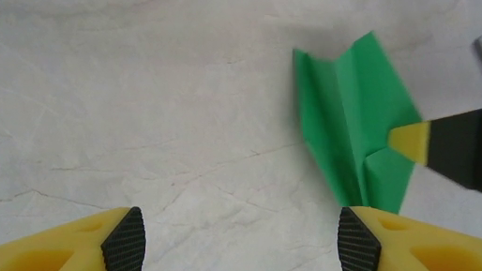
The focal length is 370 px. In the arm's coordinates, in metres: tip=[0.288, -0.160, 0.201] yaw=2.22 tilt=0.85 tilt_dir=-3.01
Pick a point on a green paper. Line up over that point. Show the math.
Green paper: at (353, 97)
Going straight down, the gripper lands at: (106, 199)
Error right in the picture ≈ 0.187 m
Error up in the picture ≈ 0.080 m
Picture right, in the arm's axes = (cos(yaw), sin(yaw)) = (cos(2.22), sin(2.22)) = (-0.605, 0.797)
Picture up, in the arm's axes = (-sin(yaw), cos(yaw)) = (-0.797, -0.605)
Move = error right × picture right + error up × picture up = 0.187 × (-0.605, 0.797) + 0.080 × (-0.797, -0.605) = (-0.177, 0.101) m
New position = tip + move = (0.288, -0.160) + (-0.177, 0.101) = (0.111, -0.059) m
Distance to move = √((-0.177)² + 0.101²) = 0.204 m
Lined up before the move (within 0.02 m)? 0.204 ≥ 0.02, so no
